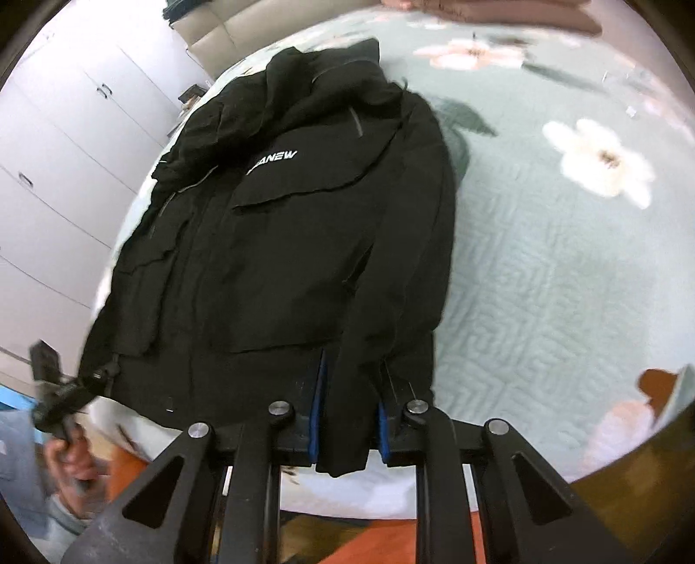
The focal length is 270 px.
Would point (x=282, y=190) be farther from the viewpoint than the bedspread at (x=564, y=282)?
yes
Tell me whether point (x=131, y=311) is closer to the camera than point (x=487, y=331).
no
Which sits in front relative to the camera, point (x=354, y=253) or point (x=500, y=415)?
point (x=500, y=415)
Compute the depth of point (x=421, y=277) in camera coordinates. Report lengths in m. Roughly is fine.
~0.15 m
